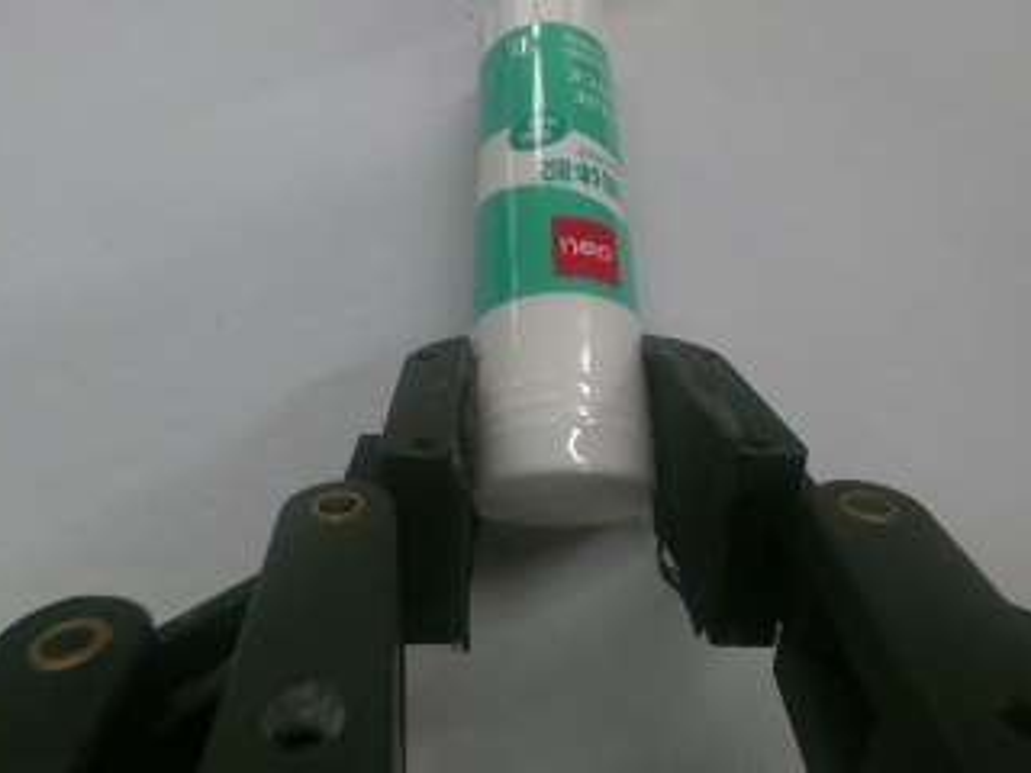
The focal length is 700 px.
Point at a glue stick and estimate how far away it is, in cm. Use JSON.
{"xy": [558, 433], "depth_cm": 8.0}
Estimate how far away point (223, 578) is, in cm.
10.2
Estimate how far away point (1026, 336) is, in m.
0.128
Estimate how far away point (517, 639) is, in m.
0.101
